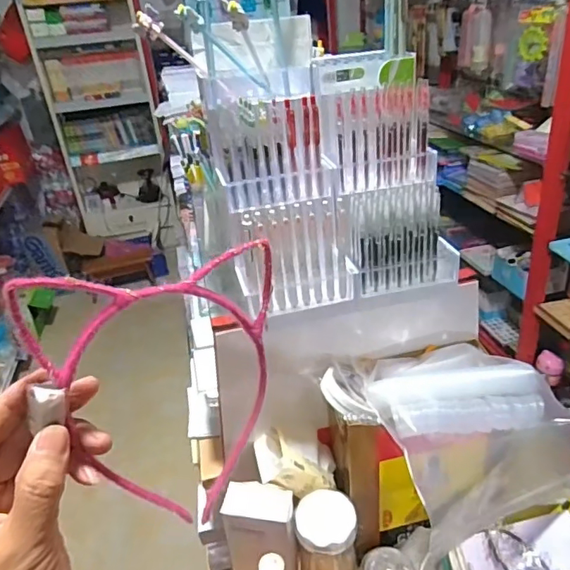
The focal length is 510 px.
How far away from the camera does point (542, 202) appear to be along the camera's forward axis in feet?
4.99

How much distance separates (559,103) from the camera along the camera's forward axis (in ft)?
4.56

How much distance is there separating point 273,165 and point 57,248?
2.39 metres

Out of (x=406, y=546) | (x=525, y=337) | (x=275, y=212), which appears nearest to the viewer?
(x=275, y=212)

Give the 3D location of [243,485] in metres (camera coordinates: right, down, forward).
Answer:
(-0.057, 0.277, 0.706)

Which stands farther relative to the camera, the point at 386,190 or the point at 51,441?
the point at 386,190

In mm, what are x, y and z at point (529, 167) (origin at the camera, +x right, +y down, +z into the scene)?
(812, -391, 1660)

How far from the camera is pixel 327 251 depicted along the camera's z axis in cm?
64.8

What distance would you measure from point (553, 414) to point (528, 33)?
52.36 inches

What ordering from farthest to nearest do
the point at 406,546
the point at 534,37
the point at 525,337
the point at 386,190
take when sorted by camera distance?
the point at 525,337, the point at 534,37, the point at 406,546, the point at 386,190

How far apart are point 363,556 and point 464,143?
1.70 meters

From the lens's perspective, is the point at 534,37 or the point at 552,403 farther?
the point at 534,37

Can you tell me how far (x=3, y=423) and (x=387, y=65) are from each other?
636mm

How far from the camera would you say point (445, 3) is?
2.13 m

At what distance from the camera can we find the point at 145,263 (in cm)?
285.5

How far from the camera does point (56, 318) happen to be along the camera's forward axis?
2.63 m

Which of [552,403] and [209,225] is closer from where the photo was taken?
[552,403]

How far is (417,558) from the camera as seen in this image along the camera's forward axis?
76.3 centimetres

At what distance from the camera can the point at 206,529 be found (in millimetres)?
945

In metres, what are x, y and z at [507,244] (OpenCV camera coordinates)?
(0.832, -0.153, 1.875)

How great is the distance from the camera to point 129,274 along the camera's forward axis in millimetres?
2831

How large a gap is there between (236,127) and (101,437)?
17.77 inches

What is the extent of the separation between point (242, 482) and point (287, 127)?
0.48m
